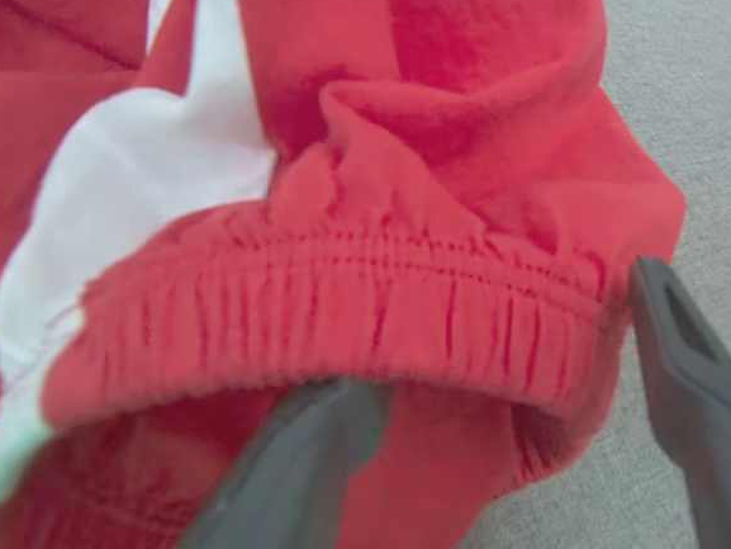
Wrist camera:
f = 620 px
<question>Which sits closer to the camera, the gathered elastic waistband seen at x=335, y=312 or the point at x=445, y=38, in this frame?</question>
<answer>The gathered elastic waistband seen at x=335, y=312.</answer>
